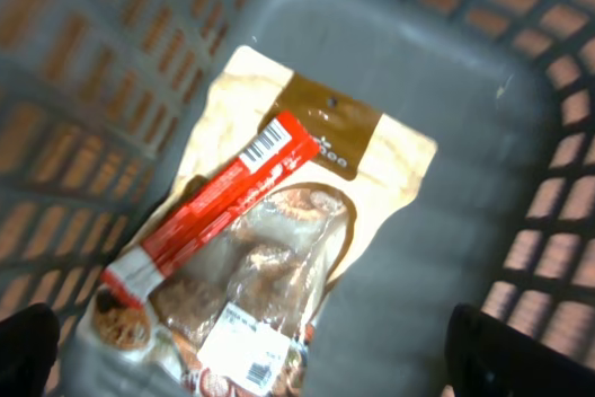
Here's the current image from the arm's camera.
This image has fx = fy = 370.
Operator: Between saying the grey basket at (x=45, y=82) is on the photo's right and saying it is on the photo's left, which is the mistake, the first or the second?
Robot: the first
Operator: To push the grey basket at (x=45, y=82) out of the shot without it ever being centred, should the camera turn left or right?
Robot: right
